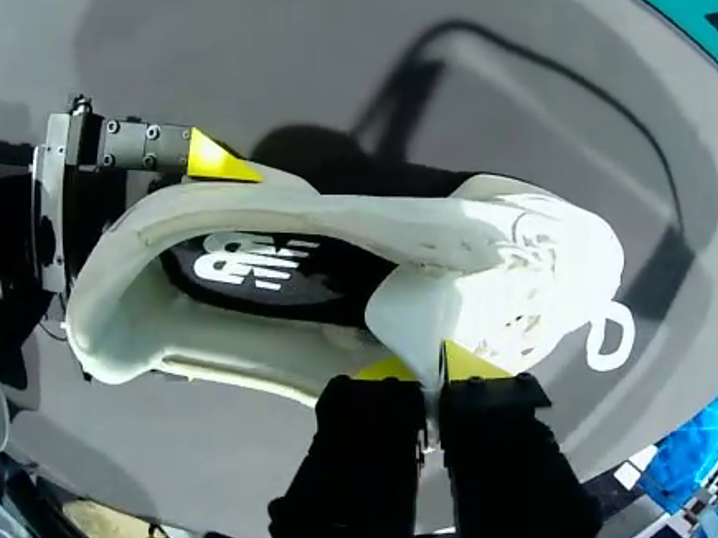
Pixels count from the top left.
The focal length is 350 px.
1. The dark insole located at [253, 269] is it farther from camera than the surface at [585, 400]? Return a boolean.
false
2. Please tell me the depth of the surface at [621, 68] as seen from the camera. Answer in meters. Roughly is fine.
Around 0.19 m.
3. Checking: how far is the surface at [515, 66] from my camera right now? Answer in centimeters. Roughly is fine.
18 cm, roughly.
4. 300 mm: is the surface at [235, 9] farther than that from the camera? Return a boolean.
false
